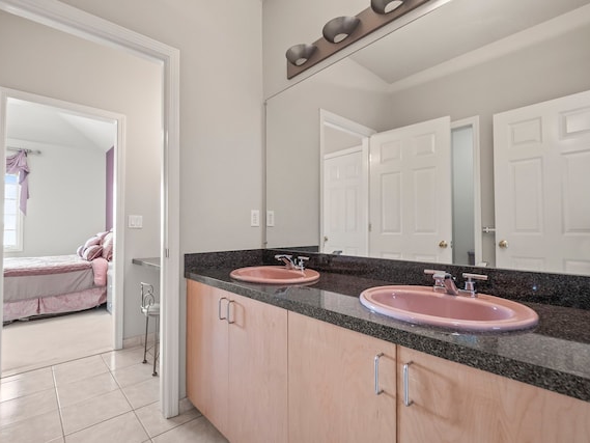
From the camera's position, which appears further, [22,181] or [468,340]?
[22,181]

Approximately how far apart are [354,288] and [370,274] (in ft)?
0.91

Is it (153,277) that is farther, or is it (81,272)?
(81,272)

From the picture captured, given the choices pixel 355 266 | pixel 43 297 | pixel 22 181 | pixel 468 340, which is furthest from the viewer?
pixel 22 181

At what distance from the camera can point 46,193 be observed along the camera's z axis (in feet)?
18.8

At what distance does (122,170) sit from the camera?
2.82m

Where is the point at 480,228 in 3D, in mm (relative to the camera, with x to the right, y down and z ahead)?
(739, 29, 1162)

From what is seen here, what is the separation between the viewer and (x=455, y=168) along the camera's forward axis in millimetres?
1254

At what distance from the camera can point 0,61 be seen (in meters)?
2.31

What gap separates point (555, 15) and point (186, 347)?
2228 millimetres

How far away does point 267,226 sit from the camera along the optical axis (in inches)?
82.6

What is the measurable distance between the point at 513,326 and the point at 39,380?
291 centimetres

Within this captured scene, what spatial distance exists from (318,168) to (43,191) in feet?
20.5

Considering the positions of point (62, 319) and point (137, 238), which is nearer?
point (137, 238)

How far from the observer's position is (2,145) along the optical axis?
223 centimetres

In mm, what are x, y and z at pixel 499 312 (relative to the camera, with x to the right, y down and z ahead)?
(614, 274, 876)

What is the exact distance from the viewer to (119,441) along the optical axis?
1525 millimetres

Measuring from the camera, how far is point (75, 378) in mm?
2191

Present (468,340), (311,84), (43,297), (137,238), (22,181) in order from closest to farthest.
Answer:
(468,340)
(311,84)
(137,238)
(43,297)
(22,181)

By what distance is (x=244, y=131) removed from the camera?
2.00 m

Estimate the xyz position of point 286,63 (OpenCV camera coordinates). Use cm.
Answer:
(-5, -105, 198)

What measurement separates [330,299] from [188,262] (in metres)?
1.01

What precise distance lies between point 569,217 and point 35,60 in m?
3.67
